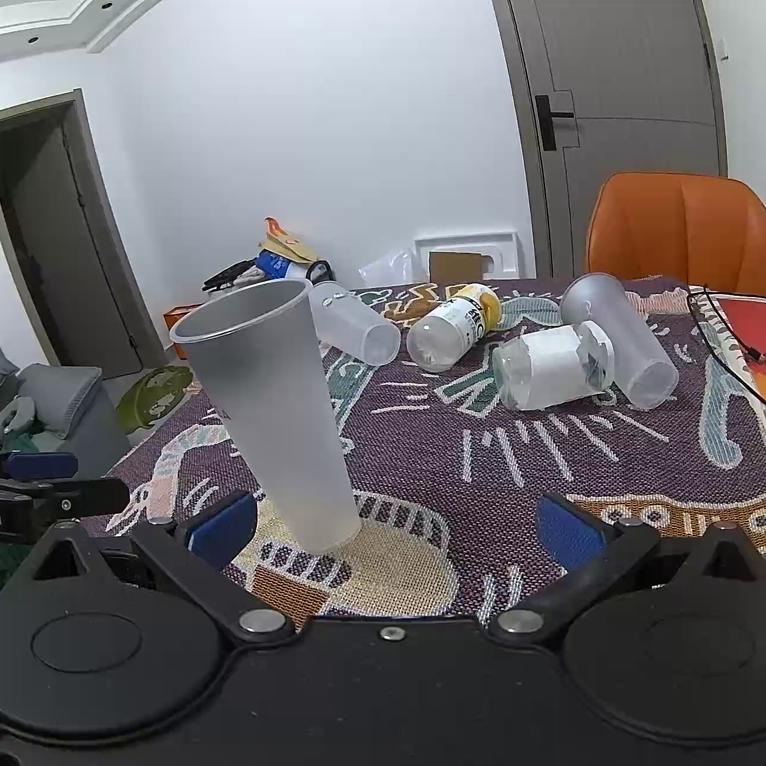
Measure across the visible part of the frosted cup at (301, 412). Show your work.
True size ≈ 16.1 cm
Opposite edges: (229, 292), (353, 499)
Size in pixels = √((353 − 229)² + (499 − 292)²) = 241 px
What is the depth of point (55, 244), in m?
2.25
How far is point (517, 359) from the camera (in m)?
0.36
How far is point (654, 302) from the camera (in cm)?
52.0
